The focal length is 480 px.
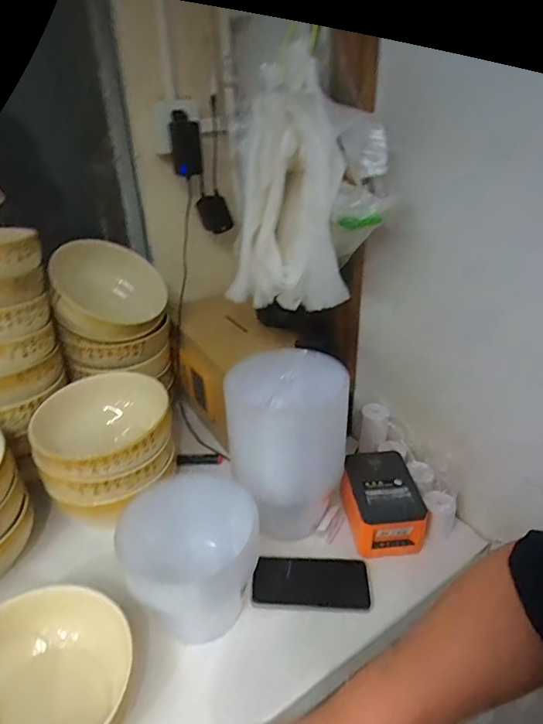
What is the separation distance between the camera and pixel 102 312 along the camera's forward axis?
0.96 m

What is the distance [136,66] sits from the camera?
31.93 inches

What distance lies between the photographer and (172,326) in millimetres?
972

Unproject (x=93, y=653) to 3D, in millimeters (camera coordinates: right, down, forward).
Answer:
(-211, 346, 565)

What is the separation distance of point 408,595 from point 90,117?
116.6 centimetres

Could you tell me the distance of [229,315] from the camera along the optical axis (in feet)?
3.14

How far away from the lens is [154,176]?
896 millimetres

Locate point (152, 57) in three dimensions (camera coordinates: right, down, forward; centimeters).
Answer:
(-20.2, -51.7, 80.8)

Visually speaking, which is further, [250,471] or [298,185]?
[250,471]

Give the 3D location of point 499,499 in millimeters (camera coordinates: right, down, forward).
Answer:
(335, 202, 700)

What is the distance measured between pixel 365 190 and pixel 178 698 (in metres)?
0.67

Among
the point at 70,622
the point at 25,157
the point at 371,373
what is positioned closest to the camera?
the point at 70,622

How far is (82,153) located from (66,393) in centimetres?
74.3

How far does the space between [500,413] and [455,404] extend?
83mm

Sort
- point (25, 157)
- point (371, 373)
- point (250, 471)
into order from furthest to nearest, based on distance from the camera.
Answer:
point (25, 157), point (371, 373), point (250, 471)

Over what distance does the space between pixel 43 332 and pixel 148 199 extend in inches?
13.23

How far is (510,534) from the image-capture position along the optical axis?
0.71m

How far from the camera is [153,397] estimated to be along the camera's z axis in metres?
0.78

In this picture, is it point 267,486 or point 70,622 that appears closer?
point 70,622

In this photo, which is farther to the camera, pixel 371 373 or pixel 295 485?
pixel 371 373

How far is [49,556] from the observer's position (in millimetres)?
737

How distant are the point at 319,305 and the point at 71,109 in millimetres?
912

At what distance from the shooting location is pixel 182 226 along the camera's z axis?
0.92 metres
